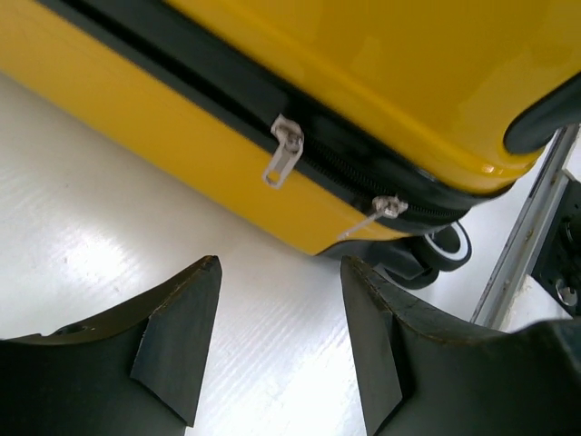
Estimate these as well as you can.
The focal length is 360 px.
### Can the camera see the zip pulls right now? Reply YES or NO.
YES.

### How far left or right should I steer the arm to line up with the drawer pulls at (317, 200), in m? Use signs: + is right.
Not in the image.

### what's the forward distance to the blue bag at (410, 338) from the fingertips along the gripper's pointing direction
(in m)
Not in frame.

